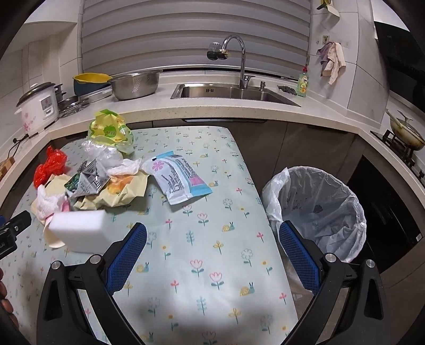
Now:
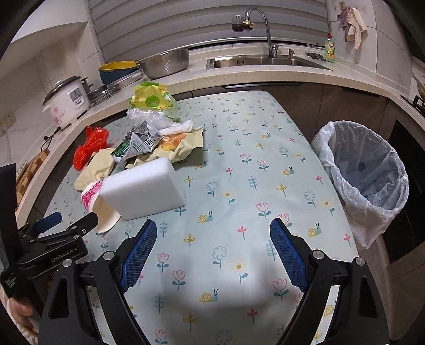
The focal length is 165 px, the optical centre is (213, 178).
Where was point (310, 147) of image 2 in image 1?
[258, 199]
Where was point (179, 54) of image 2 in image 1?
[149, 78]
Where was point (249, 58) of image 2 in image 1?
[219, 87]
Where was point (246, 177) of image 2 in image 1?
[184, 230]
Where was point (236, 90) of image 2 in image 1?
[196, 125]
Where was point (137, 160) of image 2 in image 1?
[85, 199]
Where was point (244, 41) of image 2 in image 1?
[218, 68]
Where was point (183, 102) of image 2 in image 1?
[142, 132]
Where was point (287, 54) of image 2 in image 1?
[259, 85]
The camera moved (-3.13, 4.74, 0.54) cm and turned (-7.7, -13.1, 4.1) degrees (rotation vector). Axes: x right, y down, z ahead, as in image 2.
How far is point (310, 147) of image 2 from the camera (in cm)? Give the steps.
Same point in image 1: (258, 199)
Lens distortion: too large to triangulate
Depth ≈ 25.6 cm
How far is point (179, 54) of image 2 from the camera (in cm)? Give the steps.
Same point in image 1: (149, 78)
Lens distortion: too large to triangulate
Depth ≈ 56.4 cm
